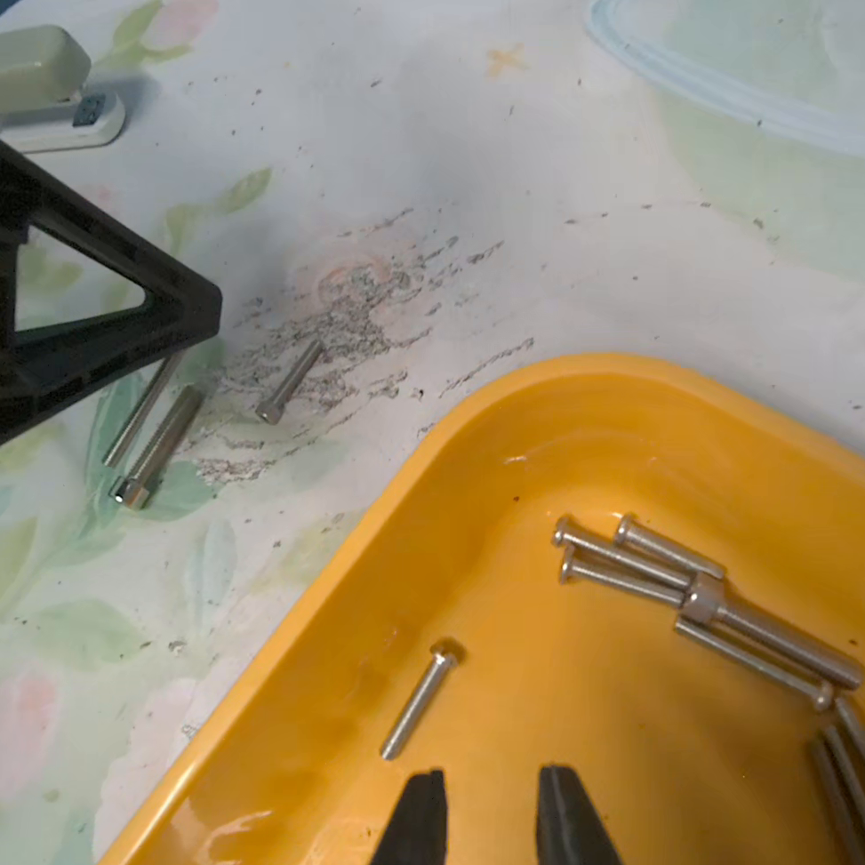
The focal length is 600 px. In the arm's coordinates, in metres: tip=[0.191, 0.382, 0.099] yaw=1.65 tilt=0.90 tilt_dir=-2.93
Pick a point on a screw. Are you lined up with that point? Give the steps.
Screw: pixel (446, 652)
Spot straight below the gripper: (526, 774)
Offset right in the picture ≈ -0.024 m
Offset up in the picture ≈ 0.031 m
Picture right, in the arm's axes = (cos(yaw), sin(yaw)) = (cos(1.65), sin(1.65)) = (-0.079, 0.997)
Picture up, in the arm's axes = (-sin(yaw), cos(yaw)) = (-0.997, -0.079)
Move = offset right × picture right + offset up × picture up = -0.024 × (-0.079, 0.997) + 0.031 × (-0.997, -0.079) = (-0.029, -0.026) m
Goal = tip + move = (0.191, 0.382) + (-0.029, -0.026) = (0.162, 0.356) m
Length of the move = √((-0.029)² + (-0.026)²) = 0.039 m
Lined up (within 0.02 m)? 0.039 ≥ 0.02, so no
